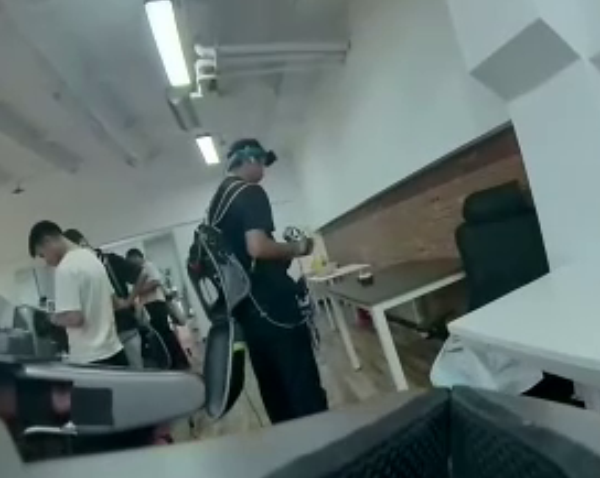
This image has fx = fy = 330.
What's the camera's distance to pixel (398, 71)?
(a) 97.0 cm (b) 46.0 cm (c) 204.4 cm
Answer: c
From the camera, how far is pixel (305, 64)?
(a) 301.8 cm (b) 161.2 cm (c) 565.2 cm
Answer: a
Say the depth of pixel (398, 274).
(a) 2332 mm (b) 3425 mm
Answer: a
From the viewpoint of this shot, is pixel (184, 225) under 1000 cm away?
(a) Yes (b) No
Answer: a
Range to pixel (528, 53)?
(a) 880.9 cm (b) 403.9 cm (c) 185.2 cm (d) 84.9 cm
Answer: d
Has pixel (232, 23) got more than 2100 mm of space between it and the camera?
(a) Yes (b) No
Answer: a
